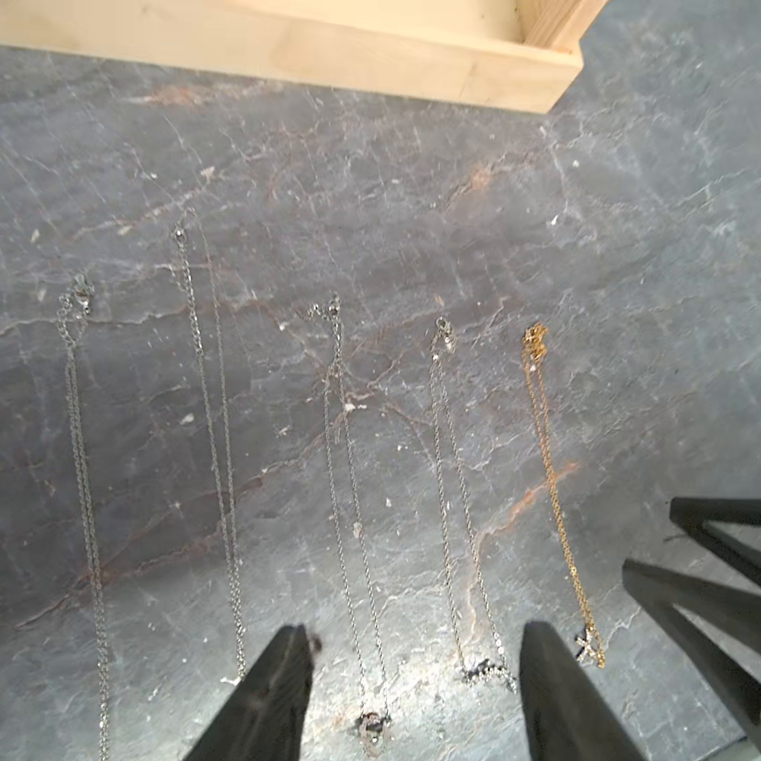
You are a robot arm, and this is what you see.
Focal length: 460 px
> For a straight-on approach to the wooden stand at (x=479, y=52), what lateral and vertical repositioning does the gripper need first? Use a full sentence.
The end effector points straight at the wooden stand after shifting 4.0 cm to the right and 13.2 cm up.
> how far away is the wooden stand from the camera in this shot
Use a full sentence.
The distance between the camera and the wooden stand comes out to 24.7 cm.
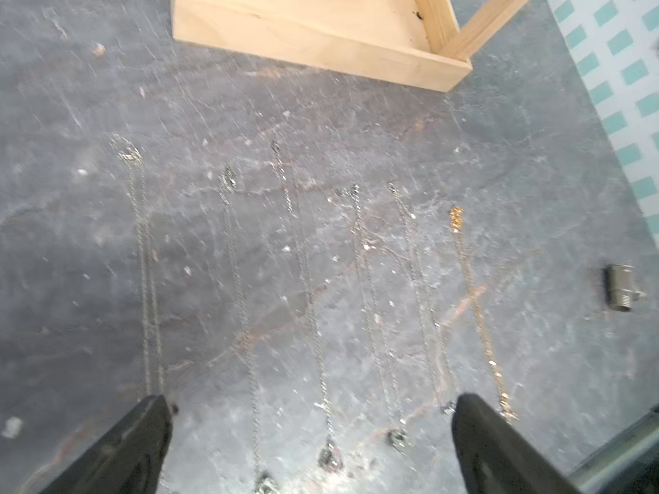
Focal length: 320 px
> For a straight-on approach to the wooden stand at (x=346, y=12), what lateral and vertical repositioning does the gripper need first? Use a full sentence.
The end effector points straight at the wooden stand after shifting 4.6 cm to the right and 13.0 cm up.
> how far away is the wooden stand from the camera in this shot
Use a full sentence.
The distance between the camera and the wooden stand comes out to 34.8 cm.
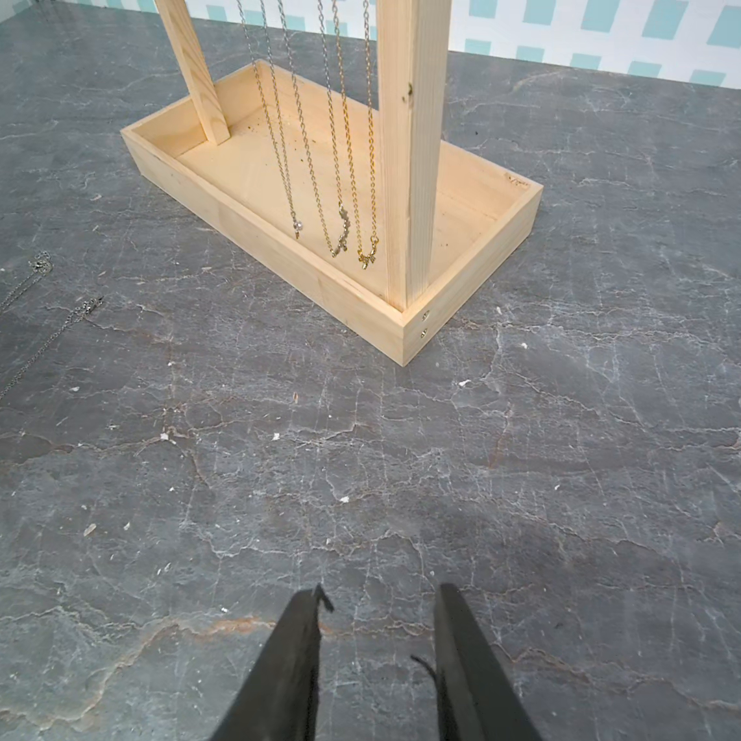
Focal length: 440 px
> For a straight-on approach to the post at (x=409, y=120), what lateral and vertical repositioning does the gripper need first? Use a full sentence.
The end effector points straight at the post at (x=409, y=120) after shifting 1.2 cm to the right and 9.6 cm up.
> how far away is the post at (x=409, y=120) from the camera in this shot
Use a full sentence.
The distance between the camera and the post at (x=409, y=120) comes out to 17.4 cm.
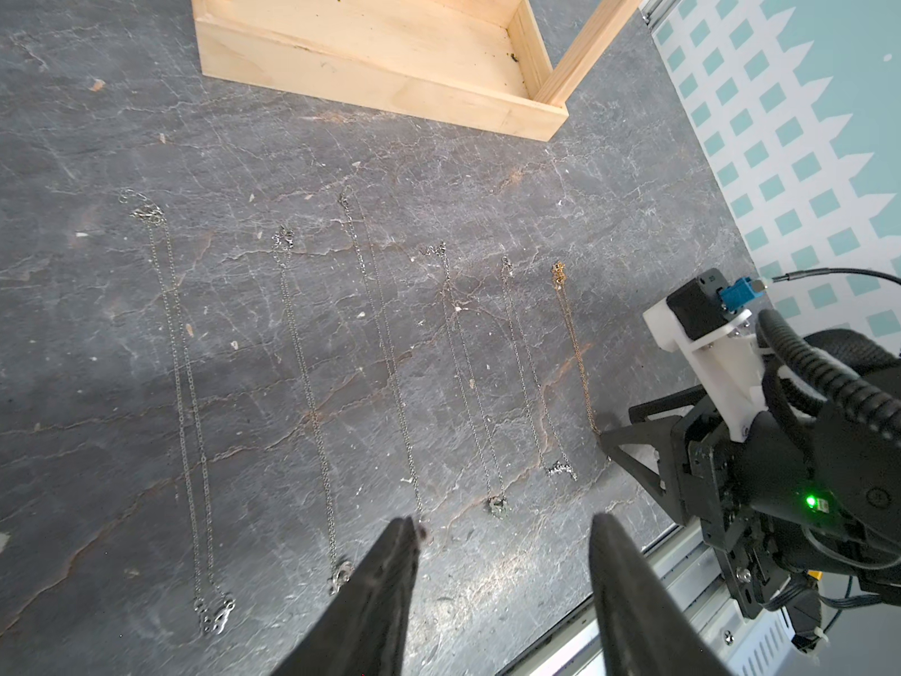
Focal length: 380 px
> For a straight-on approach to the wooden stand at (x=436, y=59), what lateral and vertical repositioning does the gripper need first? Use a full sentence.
The end effector points straight at the wooden stand after shifting 5.7 cm to the left and 13.9 cm up.
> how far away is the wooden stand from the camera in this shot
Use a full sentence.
The distance between the camera and the wooden stand comes out to 36.1 cm.
